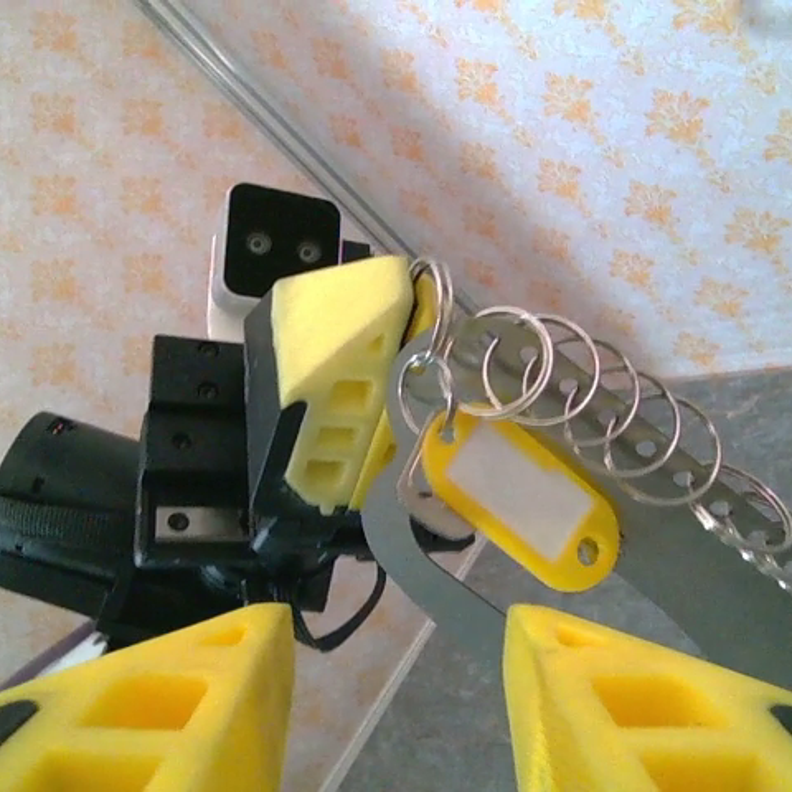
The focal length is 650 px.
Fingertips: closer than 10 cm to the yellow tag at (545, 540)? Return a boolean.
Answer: True
